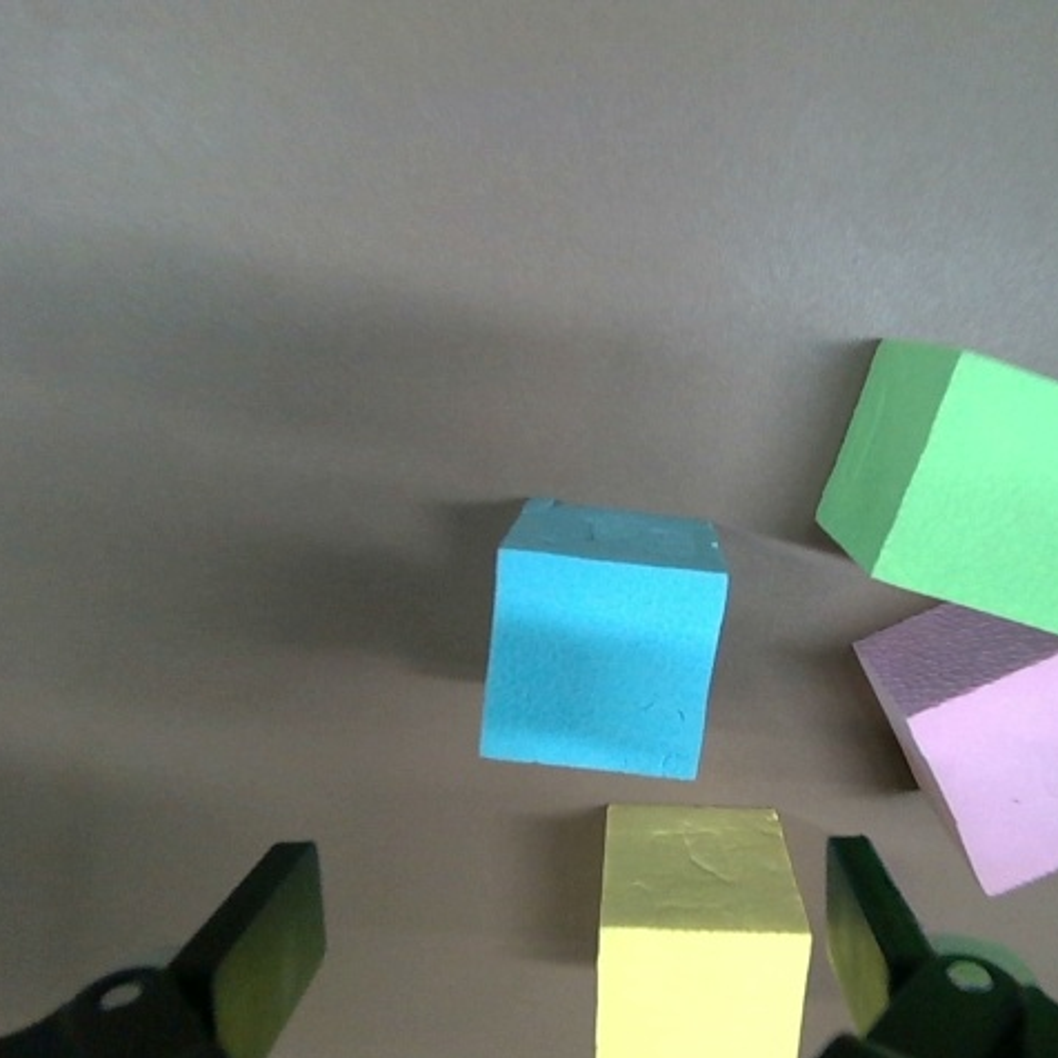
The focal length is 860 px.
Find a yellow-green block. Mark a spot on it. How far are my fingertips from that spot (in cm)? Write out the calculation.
Where the fingertips would meet: at (575, 850), depth: about 16.4 cm
Yellow-green block: at (703, 945), depth: about 24.2 cm
Ahead = object depth - fingertip depth = 24.2 - 16.4 = 7.8 cm
Right of the fingertips: about 3.1 cm
Down from the fingertips: about 5.6 cm
Distance = sqrt(ahead^2 + right^2 + down^2) = sqrt(7.8^2 + 3.1^2 + 5.6^2) = 10.1 cm
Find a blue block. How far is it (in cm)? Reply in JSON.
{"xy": [610, 599], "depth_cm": 21.1}
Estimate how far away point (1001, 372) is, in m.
0.205
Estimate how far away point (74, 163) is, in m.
0.245
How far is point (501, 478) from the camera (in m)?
0.269
